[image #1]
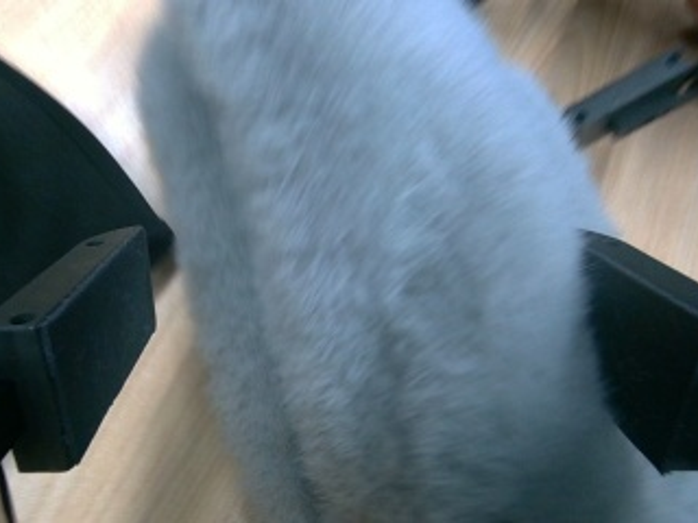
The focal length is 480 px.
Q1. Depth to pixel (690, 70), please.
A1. 150 mm

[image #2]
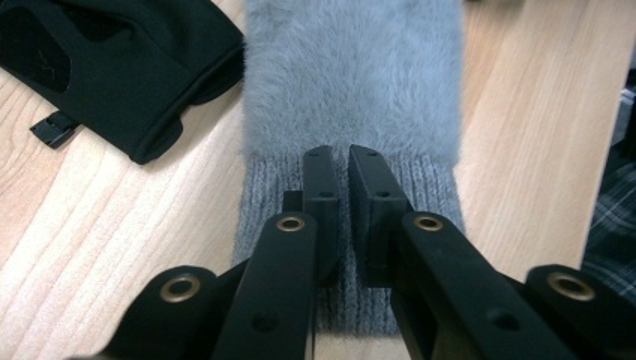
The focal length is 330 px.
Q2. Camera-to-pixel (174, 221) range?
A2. 150 mm

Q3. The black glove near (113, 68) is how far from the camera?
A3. 148 mm

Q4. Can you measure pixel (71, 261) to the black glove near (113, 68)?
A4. 88 mm

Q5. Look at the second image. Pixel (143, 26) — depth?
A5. 160 mm

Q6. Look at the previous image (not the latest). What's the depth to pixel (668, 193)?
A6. 199 mm

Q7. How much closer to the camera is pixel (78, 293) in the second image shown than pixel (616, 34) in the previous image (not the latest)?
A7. 89 mm

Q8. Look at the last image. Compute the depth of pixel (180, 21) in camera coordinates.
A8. 161 mm

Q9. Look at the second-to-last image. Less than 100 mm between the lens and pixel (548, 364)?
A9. yes

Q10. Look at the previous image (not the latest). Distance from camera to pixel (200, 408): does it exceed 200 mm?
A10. no

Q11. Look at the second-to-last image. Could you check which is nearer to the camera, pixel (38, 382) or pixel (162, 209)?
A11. pixel (38, 382)

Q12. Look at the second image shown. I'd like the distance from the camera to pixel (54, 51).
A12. 147 mm

